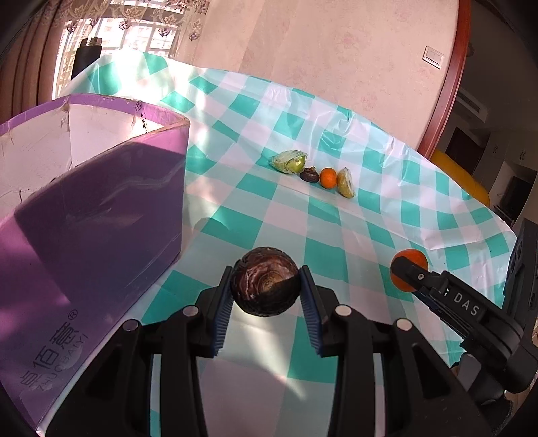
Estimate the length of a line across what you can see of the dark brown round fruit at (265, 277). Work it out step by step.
Actual size ~ 3.9 cm
Edges: (265, 246), (265, 317)
Apparent size = 317 - 246 = 71 px
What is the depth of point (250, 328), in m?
0.144
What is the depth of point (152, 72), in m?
0.250
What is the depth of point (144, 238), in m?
0.109
